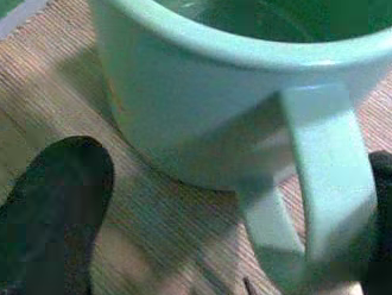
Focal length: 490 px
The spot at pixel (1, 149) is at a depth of 14.7cm.
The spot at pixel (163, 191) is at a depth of 15.0cm.
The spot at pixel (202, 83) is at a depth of 8.6cm.
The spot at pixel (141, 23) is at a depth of 7.7cm.
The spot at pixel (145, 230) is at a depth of 14.6cm.
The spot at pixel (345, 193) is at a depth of 7.8cm.
